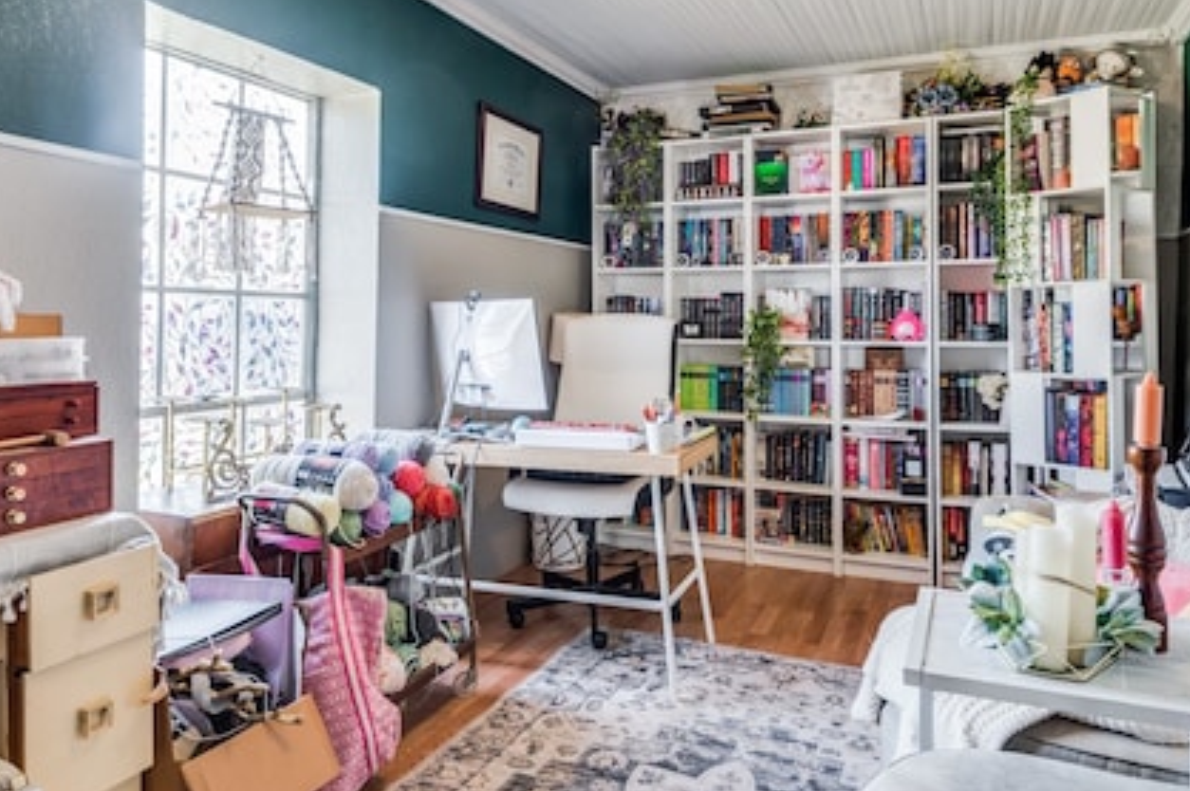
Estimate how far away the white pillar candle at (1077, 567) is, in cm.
129.1
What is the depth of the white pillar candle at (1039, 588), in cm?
127.8
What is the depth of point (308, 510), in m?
2.09
